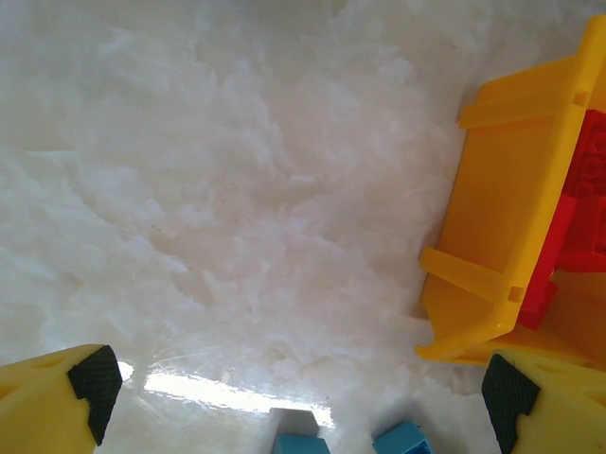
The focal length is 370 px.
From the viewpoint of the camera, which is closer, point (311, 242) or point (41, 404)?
point (41, 404)

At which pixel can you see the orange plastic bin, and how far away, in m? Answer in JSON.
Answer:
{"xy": [492, 218], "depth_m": 0.192}

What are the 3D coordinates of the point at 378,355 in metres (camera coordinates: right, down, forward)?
(0.053, 0.082, 0.244)

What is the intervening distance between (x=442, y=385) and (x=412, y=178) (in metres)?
0.147

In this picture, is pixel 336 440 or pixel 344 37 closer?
pixel 344 37

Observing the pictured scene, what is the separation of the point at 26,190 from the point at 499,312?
0.235 m

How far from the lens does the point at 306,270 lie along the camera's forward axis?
224mm

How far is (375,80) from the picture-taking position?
0.217m

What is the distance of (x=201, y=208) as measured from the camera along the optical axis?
206mm

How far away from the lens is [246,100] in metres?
0.203

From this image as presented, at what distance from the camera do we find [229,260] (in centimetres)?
21.3

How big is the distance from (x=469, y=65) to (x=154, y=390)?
272 mm

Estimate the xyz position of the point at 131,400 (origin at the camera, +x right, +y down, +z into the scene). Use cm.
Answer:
(-9.5, 9.8, 21.2)

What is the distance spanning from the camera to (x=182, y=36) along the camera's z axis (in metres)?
0.191

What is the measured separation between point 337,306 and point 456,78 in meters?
0.160

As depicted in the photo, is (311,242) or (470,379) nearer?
(311,242)

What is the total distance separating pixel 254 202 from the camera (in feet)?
0.695

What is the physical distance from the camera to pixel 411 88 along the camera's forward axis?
8.77 inches
